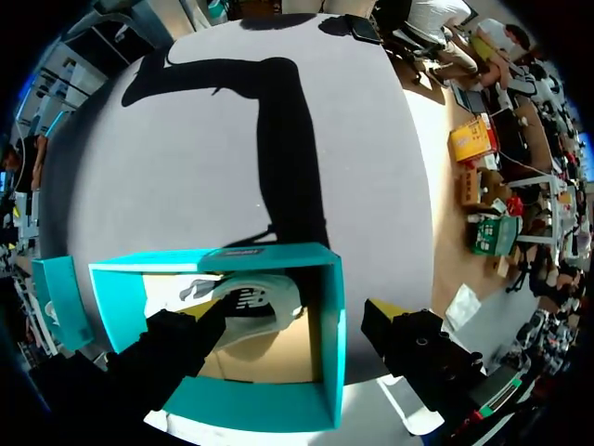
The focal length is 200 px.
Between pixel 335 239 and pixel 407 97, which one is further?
pixel 407 97

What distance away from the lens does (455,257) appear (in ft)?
3.585

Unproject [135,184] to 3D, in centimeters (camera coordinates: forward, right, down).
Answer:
(31.1, -34.1, -9.3)

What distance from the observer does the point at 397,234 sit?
0.318 meters

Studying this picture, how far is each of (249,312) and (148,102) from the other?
523 millimetres

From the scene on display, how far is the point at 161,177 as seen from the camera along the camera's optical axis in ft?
1.021

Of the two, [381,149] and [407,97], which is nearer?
[381,149]

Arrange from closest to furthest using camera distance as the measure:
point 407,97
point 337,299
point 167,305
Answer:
point 337,299 → point 167,305 → point 407,97

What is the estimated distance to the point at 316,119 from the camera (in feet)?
1.025

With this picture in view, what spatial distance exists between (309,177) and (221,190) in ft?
0.492

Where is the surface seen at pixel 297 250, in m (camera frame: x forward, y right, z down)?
(0.229, 0.003, 0.027)

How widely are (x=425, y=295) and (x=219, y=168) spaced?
18.36 inches

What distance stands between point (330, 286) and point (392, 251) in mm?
176

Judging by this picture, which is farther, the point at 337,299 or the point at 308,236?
the point at 308,236

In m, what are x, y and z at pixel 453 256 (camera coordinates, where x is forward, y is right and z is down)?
(1.092, 1.165, 0.215)

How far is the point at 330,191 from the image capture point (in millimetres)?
315

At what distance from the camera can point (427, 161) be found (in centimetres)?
105.8

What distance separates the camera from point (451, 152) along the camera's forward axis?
41.80 inches

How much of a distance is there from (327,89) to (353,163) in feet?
0.533

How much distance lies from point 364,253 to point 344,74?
0.364 meters

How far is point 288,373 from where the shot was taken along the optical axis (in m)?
0.312

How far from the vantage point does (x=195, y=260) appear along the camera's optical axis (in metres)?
0.194

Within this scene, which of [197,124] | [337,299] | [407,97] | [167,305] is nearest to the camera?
[337,299]
